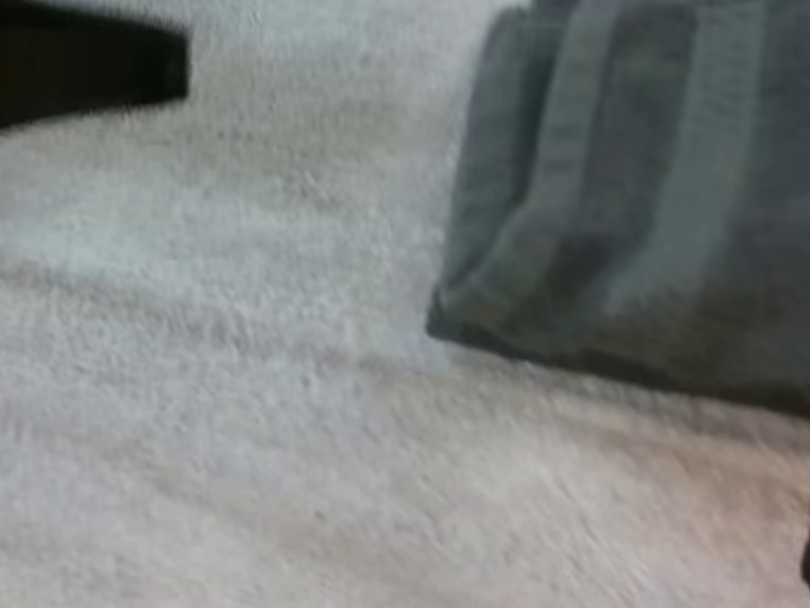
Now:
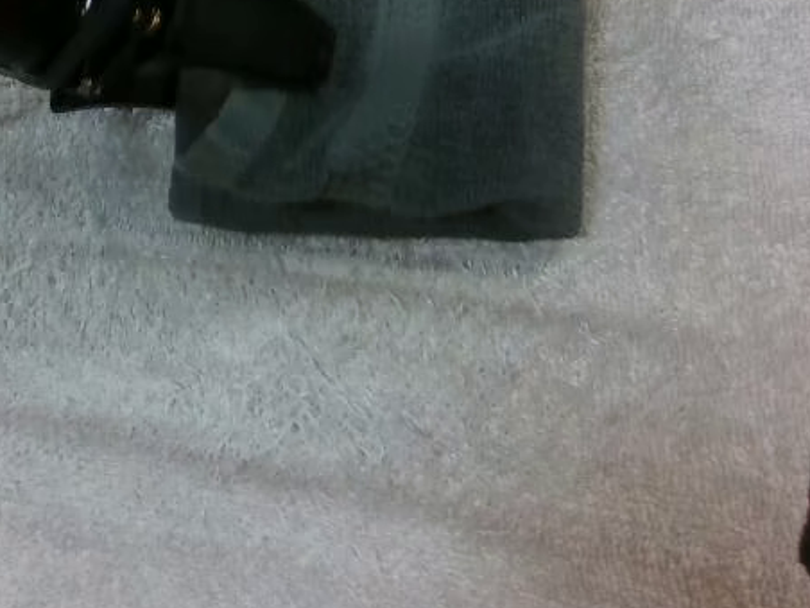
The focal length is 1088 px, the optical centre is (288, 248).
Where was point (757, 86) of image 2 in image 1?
out of view
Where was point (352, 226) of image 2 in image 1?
[633, 376]
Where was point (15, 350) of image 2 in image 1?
[263, 449]
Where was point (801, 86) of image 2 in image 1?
out of view
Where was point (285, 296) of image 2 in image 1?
[552, 440]
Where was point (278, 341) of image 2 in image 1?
[540, 487]
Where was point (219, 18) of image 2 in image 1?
moved
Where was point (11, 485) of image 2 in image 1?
[254, 590]
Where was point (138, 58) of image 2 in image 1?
moved
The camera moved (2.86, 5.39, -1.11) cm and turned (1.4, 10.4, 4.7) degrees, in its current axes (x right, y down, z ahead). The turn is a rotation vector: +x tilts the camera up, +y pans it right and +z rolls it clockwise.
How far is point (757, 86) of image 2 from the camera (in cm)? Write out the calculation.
Match in image 1: out of view, so can't triangulate
Estimated depth ≈ 37.2 cm
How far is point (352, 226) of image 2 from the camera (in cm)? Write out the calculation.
Match in image 1: (633, 376)
Lens distortion: small
With the camera's turn undone = (633, 376) rotated by (-1.4, -10.4, -4.7) degrees = (436, 378)
Parallax in y = 378 − 226 = 152 px
Pixels from centre = 378 − 248 = 130 px
Depth = (focal length × move down − pixels from centre × move ahead) / parallax = (1088 × 5.39 − 130 × (-1.11)) / 152 = (5864.32 − (-144.3)) / 152 = 6008.62 / 152 = 39.5 cm
